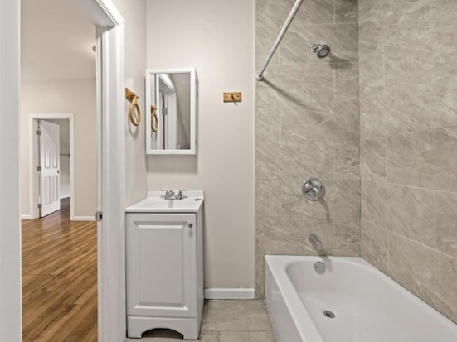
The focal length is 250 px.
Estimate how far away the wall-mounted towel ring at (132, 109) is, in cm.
171.6
